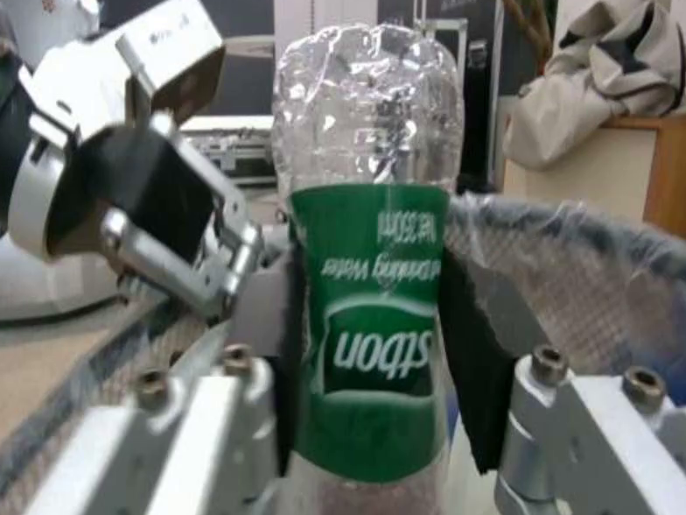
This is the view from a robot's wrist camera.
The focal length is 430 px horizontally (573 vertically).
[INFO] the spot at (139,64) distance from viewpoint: 8.1 inches
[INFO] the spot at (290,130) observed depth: 5.0 inches
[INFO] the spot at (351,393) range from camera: 4.5 inches
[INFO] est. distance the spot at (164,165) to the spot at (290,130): 3.1 inches
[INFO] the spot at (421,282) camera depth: 4.5 inches
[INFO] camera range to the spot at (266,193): 116.4 inches
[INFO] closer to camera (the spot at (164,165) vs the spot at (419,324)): the spot at (419,324)
